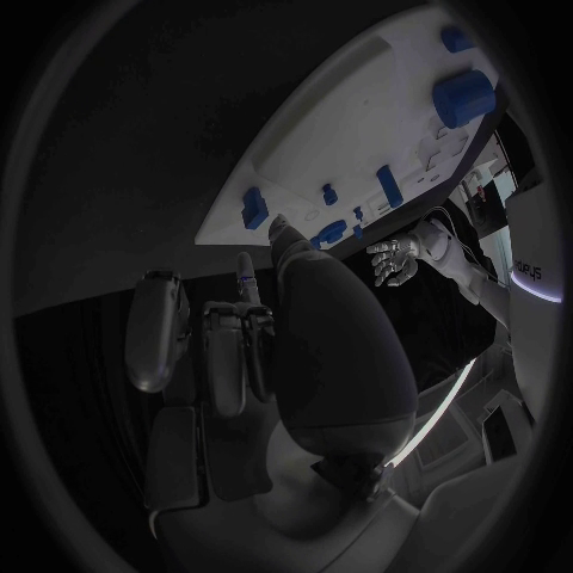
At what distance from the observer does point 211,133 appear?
7.9 cm

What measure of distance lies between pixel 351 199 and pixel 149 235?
24.3cm

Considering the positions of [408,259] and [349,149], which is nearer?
[349,149]

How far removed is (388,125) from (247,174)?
0.120m

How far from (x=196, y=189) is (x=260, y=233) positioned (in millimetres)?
117

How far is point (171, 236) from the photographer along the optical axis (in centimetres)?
14.8

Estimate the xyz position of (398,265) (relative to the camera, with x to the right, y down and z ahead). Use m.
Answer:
(0.348, -0.050, 0.411)

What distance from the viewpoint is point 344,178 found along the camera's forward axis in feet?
0.464

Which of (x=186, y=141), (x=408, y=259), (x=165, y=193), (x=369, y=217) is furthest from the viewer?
(x=408, y=259)

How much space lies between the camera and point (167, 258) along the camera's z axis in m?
0.178

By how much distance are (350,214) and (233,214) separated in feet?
0.724

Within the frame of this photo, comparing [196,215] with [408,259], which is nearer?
[196,215]

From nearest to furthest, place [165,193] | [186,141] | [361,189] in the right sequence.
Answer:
[186,141]
[165,193]
[361,189]

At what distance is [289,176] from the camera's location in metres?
0.116

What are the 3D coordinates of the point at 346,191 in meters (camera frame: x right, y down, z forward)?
(0.075, -0.090, 0.168)

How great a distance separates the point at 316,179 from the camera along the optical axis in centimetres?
13.1

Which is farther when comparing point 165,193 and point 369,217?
point 369,217

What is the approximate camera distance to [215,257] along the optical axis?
0.238 m

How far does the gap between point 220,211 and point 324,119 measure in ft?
0.375

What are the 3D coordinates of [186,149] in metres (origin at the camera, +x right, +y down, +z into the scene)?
(-0.065, -0.074, 0.080)

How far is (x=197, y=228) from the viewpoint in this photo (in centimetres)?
15.9

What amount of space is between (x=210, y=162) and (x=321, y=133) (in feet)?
0.266

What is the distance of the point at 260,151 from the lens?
3.75 inches
